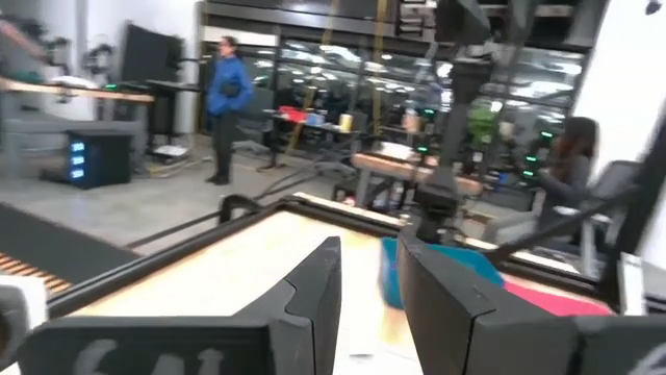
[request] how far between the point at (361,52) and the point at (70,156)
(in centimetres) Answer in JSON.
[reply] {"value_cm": 340.7}
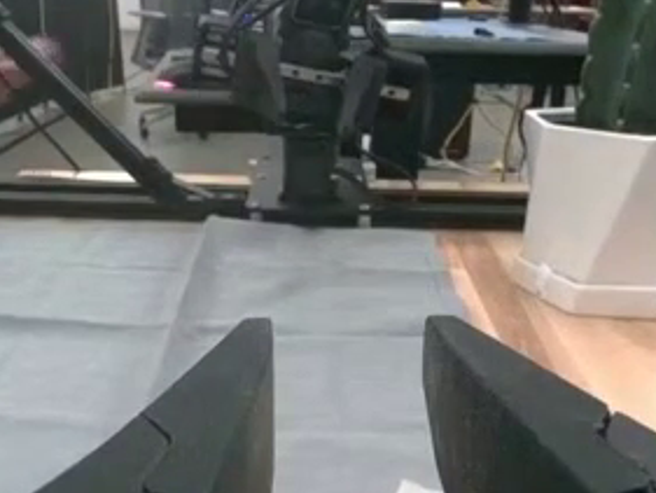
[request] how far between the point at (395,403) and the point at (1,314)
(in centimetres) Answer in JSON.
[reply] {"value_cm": 29.6}
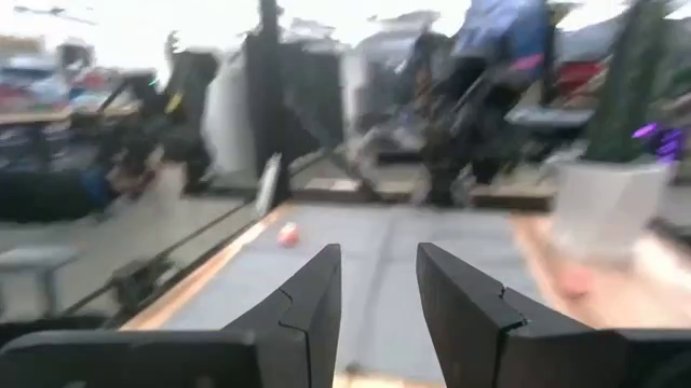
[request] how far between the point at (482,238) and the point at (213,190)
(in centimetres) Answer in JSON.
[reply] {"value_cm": 64.3}
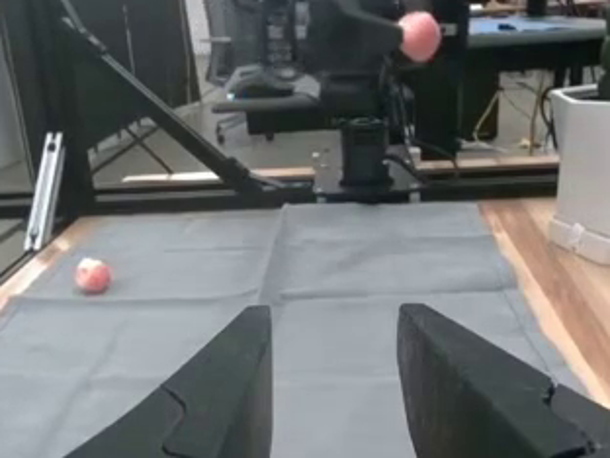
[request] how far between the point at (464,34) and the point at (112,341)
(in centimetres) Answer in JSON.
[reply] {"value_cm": 38.5}
